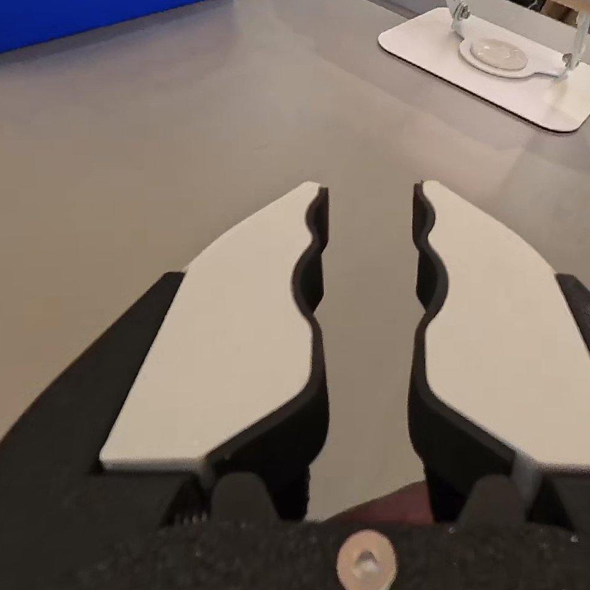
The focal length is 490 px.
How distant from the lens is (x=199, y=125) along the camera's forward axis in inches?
14.69

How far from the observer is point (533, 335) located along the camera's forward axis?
7.7cm

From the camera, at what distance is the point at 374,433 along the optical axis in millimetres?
240

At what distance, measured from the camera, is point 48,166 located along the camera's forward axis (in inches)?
13.28

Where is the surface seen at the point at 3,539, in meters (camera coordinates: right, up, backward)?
(-0.031, -0.026, -0.065)

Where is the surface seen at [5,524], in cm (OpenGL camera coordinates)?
(-3.2, -2.5, -6.6)

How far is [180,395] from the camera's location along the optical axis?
0.252 feet

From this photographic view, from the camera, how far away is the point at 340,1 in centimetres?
53.1

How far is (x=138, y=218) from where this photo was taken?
314 mm

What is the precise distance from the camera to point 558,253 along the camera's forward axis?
31.1 cm

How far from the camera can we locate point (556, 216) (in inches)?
13.05
